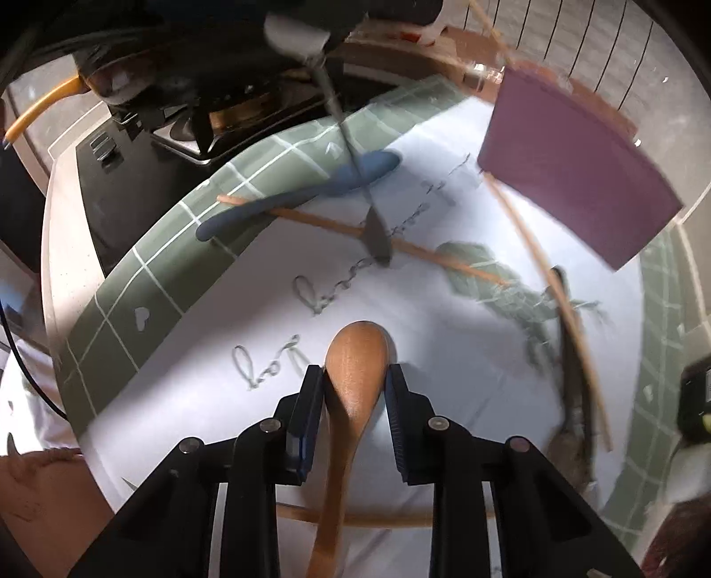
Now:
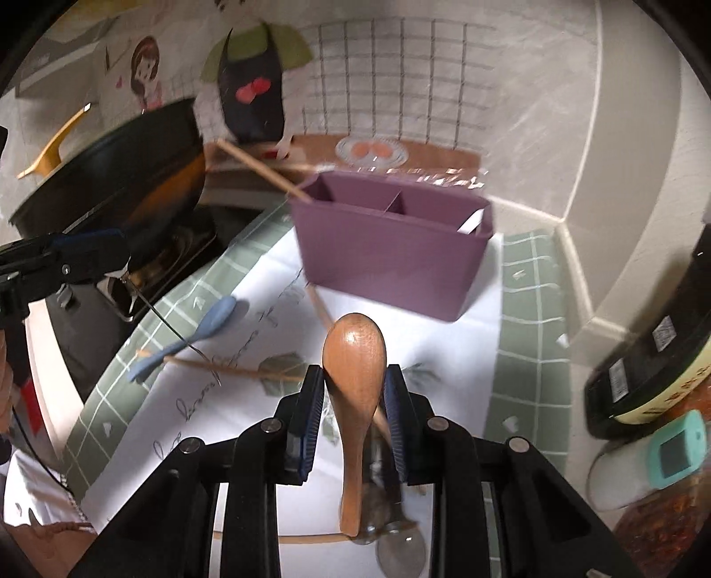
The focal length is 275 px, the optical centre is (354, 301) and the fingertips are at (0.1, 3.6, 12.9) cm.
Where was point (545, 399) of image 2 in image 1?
[666, 378]
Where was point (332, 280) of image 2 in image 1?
[511, 179]
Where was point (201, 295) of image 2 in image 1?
[337, 142]
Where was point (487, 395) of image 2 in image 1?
[636, 356]
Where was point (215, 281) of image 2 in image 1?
[355, 133]
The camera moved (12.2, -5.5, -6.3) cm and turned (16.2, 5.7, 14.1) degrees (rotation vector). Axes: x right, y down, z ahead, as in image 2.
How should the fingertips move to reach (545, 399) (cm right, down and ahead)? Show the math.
Same point in image 1: (666, 378)
Lens distortion: too large to triangulate
Depth by eye ≈ 19.4 cm
Right of the camera ≈ 17.3 cm
Down from the camera ≈ 8.8 cm
Offset = (right, down, depth) − fingertips = (17.3, 8.8, 19.4) − (0.1, 3.6, 12.9) = (17.2, 5.2, 6.5) cm
Between the fingers? no
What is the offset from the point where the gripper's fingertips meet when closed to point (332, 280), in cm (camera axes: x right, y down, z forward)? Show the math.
Same point in image 1: (511, 179)
Lens distortion: too large to triangulate
Depth by eye ≈ 29.0 cm
Right of the camera = (x − centre x) × depth / focal length = (332 − 354) × 29.0 / 275 = -2.3 cm
Down from the camera = (y − centre y) × depth / focal length = (280 − 301) × 29.0 / 275 = -2.2 cm
Offset = (right, down, depth) − fingertips = (-2.3, -2.2, 29.0) − (0.1, 3.6, 12.9) = (-2.4, -5.8, 16.1) cm
Between the fingers? no
